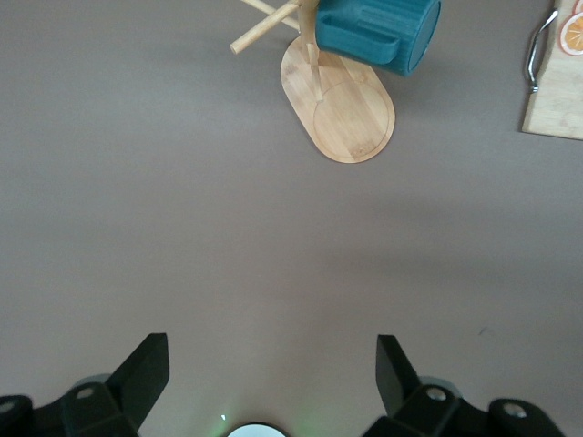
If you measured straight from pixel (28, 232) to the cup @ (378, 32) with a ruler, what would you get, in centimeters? Best guess: 67.3 cm.
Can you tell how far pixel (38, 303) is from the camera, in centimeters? Maybe 66.6 cm.
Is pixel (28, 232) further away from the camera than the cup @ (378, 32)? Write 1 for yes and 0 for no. 1
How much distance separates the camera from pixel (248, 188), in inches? I'd say 23.7 in.
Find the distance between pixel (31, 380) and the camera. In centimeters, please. Maybe 70.1 cm.
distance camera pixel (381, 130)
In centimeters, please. It's 56.4 cm away.
